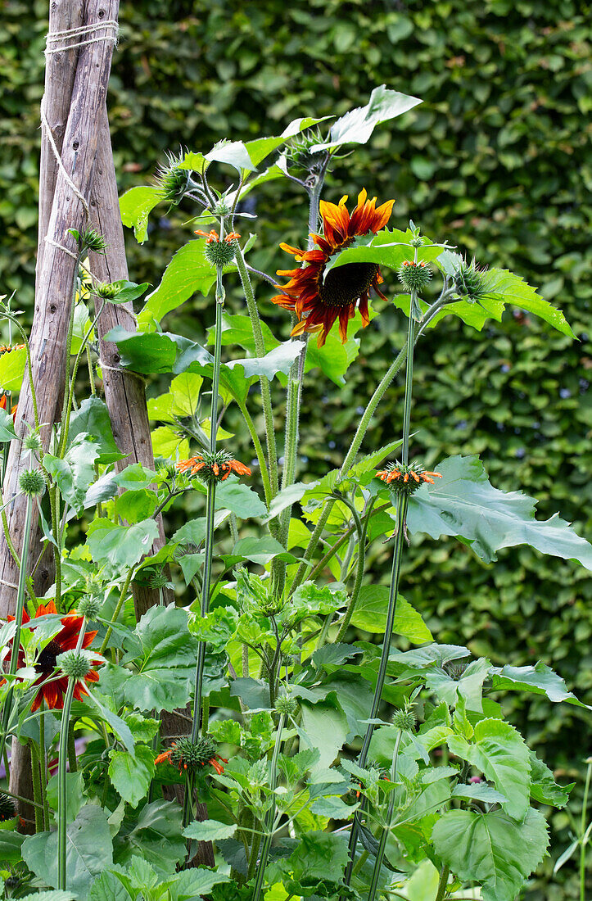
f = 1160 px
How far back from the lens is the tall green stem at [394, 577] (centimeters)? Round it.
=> 111 cm
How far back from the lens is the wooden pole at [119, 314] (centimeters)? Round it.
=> 148 cm
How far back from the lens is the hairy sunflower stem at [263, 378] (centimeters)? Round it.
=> 138 cm
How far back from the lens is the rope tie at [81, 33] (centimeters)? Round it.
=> 145 cm
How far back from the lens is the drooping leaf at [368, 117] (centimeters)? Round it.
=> 134 cm
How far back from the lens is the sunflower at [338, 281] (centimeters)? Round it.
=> 135 cm
